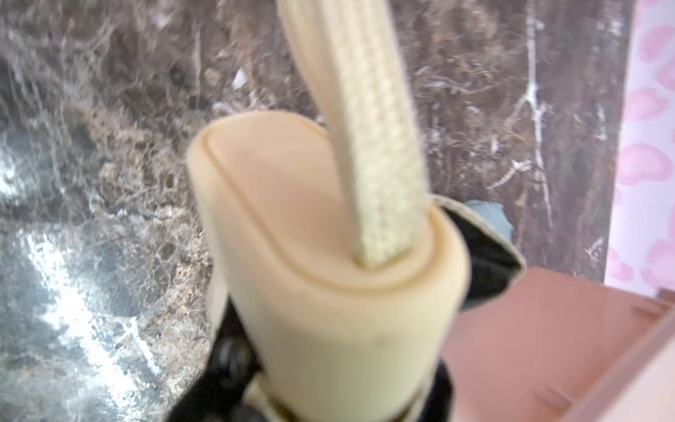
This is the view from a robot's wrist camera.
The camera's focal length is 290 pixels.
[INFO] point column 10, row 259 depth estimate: 0.132 m
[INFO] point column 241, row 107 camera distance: 0.175 m
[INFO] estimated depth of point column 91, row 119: 0.139 m
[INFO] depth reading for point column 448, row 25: 0.245 m
